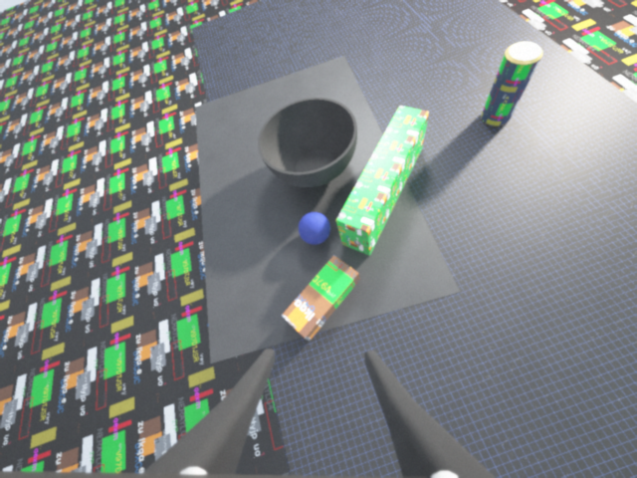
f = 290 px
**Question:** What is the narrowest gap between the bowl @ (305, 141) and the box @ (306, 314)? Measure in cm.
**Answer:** 13.3

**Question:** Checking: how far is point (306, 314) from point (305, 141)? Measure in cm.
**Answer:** 36.4

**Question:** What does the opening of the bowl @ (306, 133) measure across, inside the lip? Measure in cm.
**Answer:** 17.4

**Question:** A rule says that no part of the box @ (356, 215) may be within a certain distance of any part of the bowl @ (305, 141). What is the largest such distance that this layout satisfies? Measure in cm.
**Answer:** 3.8

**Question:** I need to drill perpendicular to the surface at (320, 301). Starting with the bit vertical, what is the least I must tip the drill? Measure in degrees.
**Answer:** 0

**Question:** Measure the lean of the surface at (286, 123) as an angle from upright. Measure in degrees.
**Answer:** 14

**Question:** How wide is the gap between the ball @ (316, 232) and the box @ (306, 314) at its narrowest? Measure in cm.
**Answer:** 3.8

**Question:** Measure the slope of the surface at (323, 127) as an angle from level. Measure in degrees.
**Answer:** 58

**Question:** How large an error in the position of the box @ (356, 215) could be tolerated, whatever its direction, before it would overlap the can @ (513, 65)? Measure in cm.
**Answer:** 13.2

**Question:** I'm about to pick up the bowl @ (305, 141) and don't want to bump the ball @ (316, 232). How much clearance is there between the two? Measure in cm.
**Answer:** 5.0

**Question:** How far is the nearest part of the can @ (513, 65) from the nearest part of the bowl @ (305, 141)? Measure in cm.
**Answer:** 25.4

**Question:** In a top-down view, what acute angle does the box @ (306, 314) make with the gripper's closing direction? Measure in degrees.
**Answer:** 49

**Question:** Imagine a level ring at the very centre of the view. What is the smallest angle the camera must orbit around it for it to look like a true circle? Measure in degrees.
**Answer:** 28

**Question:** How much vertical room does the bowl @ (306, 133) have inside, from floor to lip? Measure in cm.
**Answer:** 9.0

